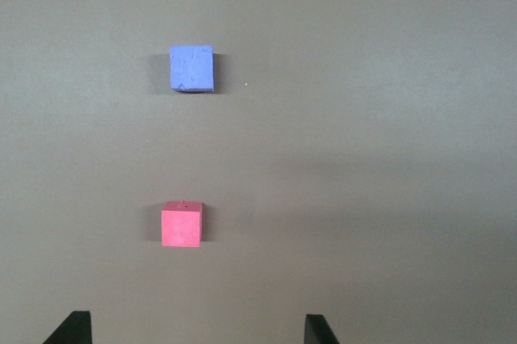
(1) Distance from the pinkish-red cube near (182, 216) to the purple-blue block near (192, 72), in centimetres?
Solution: 21.5 cm
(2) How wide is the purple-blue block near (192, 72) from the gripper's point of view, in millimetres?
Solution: 58 mm
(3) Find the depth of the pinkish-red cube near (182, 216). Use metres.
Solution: 0.562 m
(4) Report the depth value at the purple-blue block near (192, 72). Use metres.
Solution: 0.516 m
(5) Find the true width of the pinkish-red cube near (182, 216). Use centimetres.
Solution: 6.1 cm
